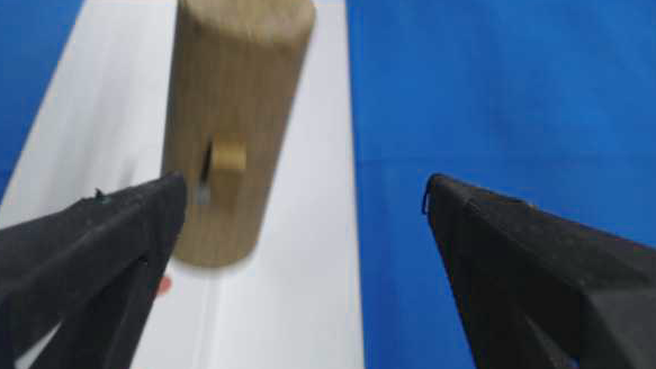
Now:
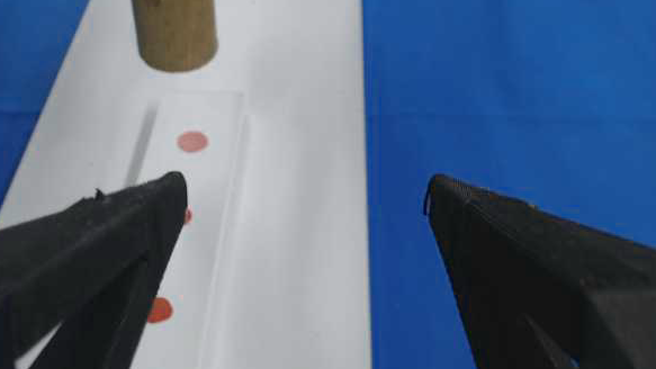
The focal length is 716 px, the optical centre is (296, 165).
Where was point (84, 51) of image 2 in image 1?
[60, 102]
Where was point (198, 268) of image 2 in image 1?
[180, 338]
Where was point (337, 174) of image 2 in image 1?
[326, 227]
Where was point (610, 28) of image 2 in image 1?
[607, 57]
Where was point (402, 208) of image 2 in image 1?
[396, 262]
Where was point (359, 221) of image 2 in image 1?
[351, 277]
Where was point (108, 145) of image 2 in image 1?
hidden
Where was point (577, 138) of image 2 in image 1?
[579, 177]
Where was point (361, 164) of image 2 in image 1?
[352, 215]
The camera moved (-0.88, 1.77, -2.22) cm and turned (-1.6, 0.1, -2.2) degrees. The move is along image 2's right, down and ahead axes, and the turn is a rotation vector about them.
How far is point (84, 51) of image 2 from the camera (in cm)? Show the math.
Match in image 1: (60, 102)
Lens distortion: small
Without the rotation = (60, 102) rotated by (1.6, -0.1, 2.2) degrees = (61, 73)
Parallax in x = 61 − 84 = -23 px
Pixels from centre = 61 − 296 = -235 px
Depth = (focal length × move right − pixels from centre × move ahead) ÷ parallax = (716 × (-0.88) − (-235) × (-2.22)) ÷ (-23) = (-630.08 − 521.7) ÷ (-23) = -1151.78 ÷ (-23) = 50.1 cm
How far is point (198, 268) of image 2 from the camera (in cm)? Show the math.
Match in image 1: (180, 338)
Lens distortion: small
Without the rotation = (180, 338) rotated by (1.6, -0.1, 2.2) degrees = (173, 312)
Parallax in y = 312 − 268 = 44 px
Pixels from centre = 312 − 165 = 147 px
Depth = (focal length × move down − pixels from centre × move ahead) ÷ parallax = (716 × 1.77 − 147 × (-2.22)) ÷ 44 = (1267.32 − (-326.34)) ÷ 44 = 1593.66 ÷ 44 = 36.2 cm
